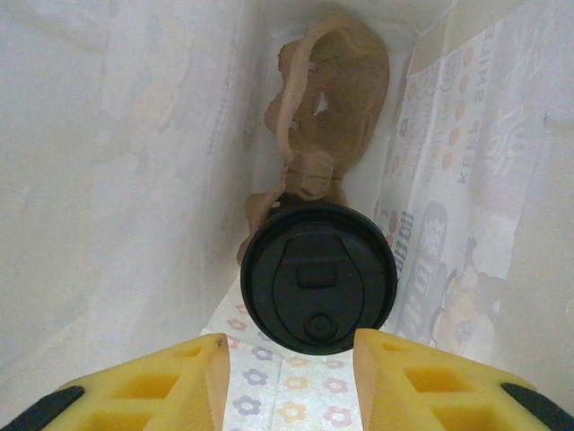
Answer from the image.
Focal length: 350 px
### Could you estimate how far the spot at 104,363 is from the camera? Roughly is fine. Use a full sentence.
The picture puts the spot at 104,363 at a depth of 12 cm.

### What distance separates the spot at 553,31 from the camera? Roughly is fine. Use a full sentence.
The estimated depth of the spot at 553,31 from the camera is 9 cm.

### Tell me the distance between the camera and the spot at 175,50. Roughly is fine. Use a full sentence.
Seen from the camera, the spot at 175,50 lies at a depth of 13 cm.

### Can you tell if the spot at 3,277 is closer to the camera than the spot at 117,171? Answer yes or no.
yes

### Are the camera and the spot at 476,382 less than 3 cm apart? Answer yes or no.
no

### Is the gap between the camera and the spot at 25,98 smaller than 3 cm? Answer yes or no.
no

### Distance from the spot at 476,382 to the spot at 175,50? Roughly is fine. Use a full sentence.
Going straight from the spot at 175,50 to the spot at 476,382 covers 14 cm.

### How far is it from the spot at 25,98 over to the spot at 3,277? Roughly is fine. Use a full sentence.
The direct distance between the spot at 25,98 and the spot at 3,277 works out to 4 cm.

